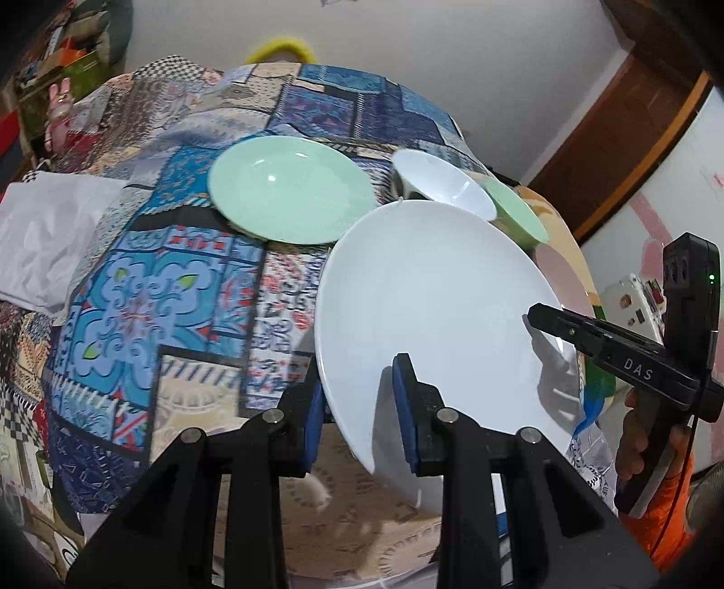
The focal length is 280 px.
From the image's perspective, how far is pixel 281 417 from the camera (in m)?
0.076

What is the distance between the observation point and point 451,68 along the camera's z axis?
1.174 m

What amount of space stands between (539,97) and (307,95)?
6.058 ft

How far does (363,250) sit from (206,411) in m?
0.144

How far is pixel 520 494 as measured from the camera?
0.160ft

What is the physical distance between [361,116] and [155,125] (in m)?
0.565

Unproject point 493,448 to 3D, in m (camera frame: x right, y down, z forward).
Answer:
(0.038, 0.045, 0.064)

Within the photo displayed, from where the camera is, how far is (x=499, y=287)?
0.179 meters

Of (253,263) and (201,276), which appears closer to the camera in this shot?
(201,276)

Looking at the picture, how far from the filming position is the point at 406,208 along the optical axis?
0.160m

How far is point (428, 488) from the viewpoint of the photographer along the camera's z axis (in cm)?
9.0

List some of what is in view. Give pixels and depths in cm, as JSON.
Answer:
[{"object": "pink bowl", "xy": [565, 276], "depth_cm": 33.8}]

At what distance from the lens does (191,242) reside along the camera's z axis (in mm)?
209

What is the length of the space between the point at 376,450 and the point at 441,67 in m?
1.797

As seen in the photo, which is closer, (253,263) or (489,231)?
(489,231)

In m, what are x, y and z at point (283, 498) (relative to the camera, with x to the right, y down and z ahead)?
(-0.049, 0.127, 0.132)

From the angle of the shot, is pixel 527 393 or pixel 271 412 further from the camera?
pixel 527 393

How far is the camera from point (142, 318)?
0.163m
